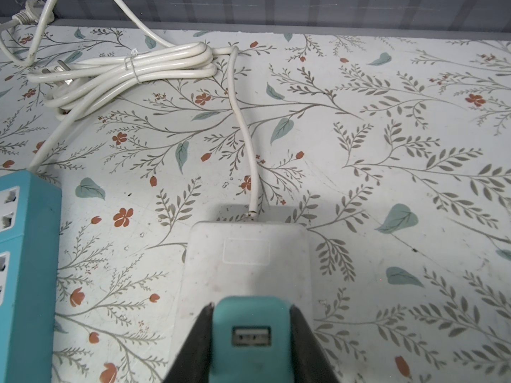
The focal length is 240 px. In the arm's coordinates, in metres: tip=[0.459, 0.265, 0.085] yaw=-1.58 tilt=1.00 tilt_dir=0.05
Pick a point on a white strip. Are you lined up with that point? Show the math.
White strip: at (249, 260)
Going straight down, the gripper lands at: (249, 320)
Gap right in the image ~ -0.004 m
Gap up in the image ~ 0.032 m
Image right, in the arm's axes = (cos(yaw), sin(yaw)) = (cos(-1.58), sin(-1.58)) = (-0.009, -1.000)
Image up, in the arm's axes = (-sin(yaw), cos(yaw)) = (1.000, -0.009)
Move = gap right * image right + gap up * image up = -0.004 * (-0.009, -1.000) + 0.032 * (1.000, -0.009) = (0.032, 0.004) m
New position = tip + move = (0.459, 0.265) + (0.032, 0.004) = (0.491, 0.269) m
Distance to move = sqrt(0.032**2 + 0.004**2) = 0.032 m
Lined up (within 0.02 m)? 0.032 >= 0.02, so no
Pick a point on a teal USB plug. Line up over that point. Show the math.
Teal USB plug: at (250, 360)
Going straight down, the gripper lands at: (249, 320)
Gap right in the image ~ 0.002 m
Gap up in the image ~ -0.011 m
Image right, in the arm's axes = (cos(yaw), sin(yaw)) = (cos(-1.58), sin(-1.58)) = (-0.009, -1.000)
Image up, in the arm's axes = (-sin(yaw), cos(yaw)) = (1.000, -0.009)
Move = gap right * image right + gap up * image up = 0.002 * (-0.009, -1.000) + (-0.011) * (1.000, -0.009) = (-0.011, -0.002) m
New position = tip + move = (0.459, 0.265) + (-0.011, -0.002) = (0.448, 0.263) m
Distance to move = sqrt((-0.011)**2 + (-0.002)**2) = 0.011 m
Lined up already (within 0.02 m)? 0.011 < 0.02, so yes
